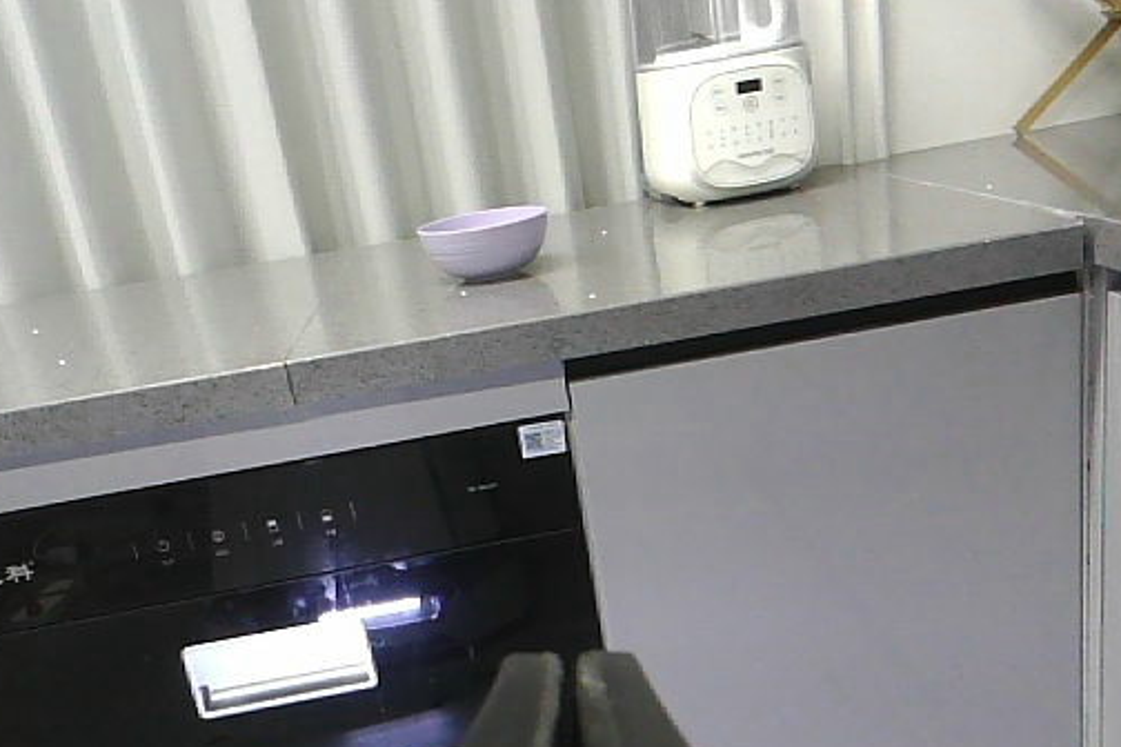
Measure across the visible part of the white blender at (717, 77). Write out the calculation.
True size ≈ 21.1 cm
Edge pixels: (636, 84), (809, 70)
Size in pixels = sqrt((809 - 636)^2 + (84 - 70)^2) = 174 px
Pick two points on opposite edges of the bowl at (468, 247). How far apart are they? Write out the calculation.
True size ≈ 11.4 cm
Edge pixels: (428, 253), (543, 236)
Size in pixels = sqrt((543 - 428)^2 + (253 - 236)^2) = 116 px
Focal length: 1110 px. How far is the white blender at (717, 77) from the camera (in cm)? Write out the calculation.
Depth = focal length * true size / size in pixels = 1110 * 21.1 / 174 = 134.6 cm
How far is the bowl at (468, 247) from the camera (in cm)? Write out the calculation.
Depth = focal length * true size / size in pixels = 1110 * 11.4 / 116 = 109.1 cm
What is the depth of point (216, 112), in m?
1.50
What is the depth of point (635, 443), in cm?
98.9
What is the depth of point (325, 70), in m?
1.48
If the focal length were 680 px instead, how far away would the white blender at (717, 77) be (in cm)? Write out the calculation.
Depth = focal length * true size / size in pixels = 680 * 21.1 / 174 = 82.5 cm
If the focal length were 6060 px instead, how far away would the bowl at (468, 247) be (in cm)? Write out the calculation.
Depth = focal length * true size / size in pixels = 6060 * 11.4 / 116 = 595.6 cm
